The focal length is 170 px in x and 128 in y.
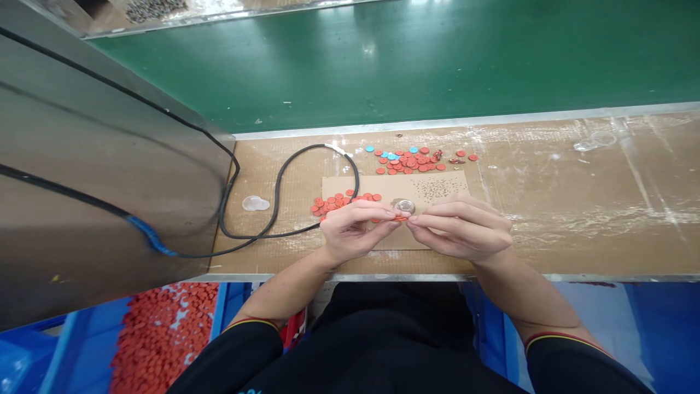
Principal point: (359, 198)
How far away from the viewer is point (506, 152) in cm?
34.7

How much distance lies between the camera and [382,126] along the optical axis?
390 millimetres

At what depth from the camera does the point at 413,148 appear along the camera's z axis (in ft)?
1.197

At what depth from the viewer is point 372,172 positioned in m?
0.356

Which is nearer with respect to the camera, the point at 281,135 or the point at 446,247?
the point at 446,247

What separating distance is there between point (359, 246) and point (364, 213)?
56mm

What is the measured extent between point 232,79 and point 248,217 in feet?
1.747

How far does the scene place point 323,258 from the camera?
23.0cm

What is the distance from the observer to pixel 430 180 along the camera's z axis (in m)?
0.341

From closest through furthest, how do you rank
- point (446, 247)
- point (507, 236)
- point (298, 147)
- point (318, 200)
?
point (507, 236) < point (446, 247) < point (318, 200) < point (298, 147)

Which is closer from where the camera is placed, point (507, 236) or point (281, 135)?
point (507, 236)

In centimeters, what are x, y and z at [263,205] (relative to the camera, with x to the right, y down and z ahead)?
(-19.0, 1.9, 34.0)

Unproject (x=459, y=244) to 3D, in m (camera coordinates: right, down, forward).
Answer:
(0.100, 0.062, 0.171)

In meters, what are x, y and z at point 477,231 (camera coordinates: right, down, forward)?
(0.101, 0.038, 0.146)

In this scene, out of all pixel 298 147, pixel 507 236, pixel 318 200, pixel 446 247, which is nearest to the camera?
pixel 507 236

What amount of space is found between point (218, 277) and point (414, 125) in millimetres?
579

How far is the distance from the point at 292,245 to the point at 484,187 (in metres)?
0.405

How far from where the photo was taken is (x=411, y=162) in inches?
13.81

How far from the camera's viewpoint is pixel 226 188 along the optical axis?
0.378m

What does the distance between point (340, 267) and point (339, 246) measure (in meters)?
0.156

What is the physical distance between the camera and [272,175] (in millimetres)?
376

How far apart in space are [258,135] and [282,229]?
12.05 inches
